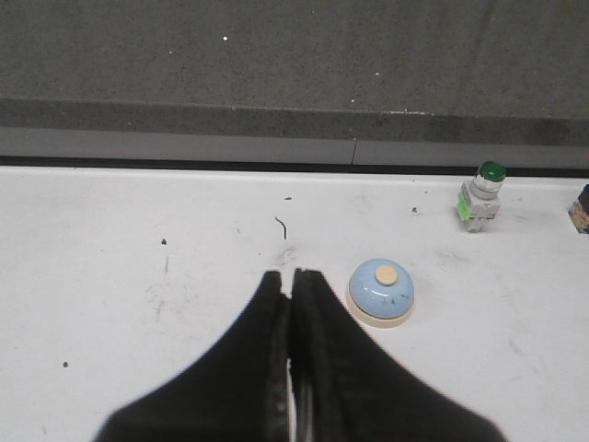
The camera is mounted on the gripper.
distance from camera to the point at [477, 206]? 0.463 metres
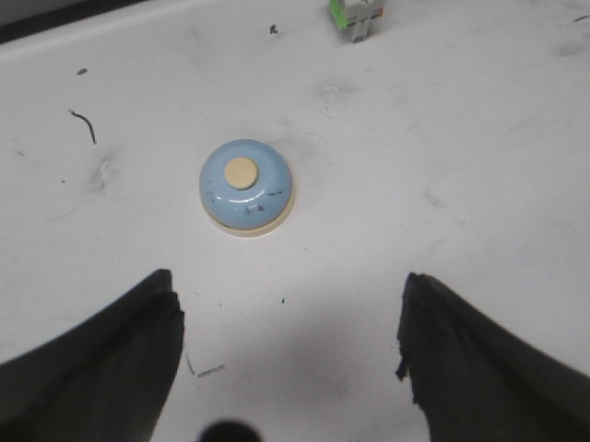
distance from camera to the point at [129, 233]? 0.300 metres
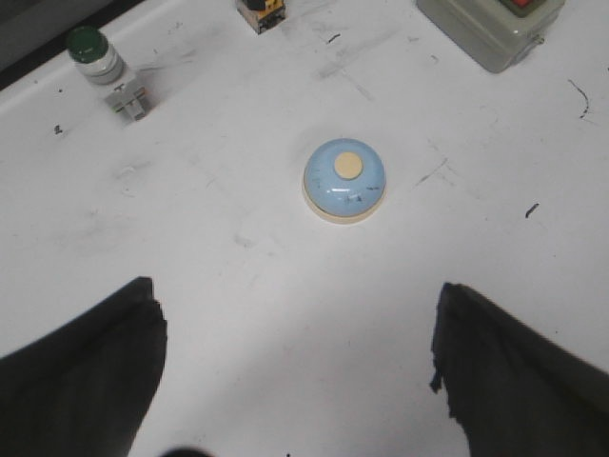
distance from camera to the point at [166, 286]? 0.335 metres
